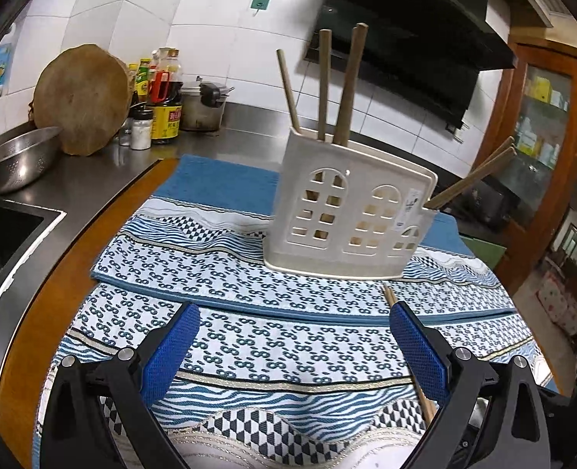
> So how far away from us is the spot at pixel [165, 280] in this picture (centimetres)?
19.9
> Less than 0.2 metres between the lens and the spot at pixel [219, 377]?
Yes
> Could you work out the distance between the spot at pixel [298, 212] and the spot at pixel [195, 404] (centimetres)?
18.3
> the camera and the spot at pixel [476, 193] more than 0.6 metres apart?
Yes
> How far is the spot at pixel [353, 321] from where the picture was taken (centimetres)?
22.0
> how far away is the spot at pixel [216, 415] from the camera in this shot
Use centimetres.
12.0
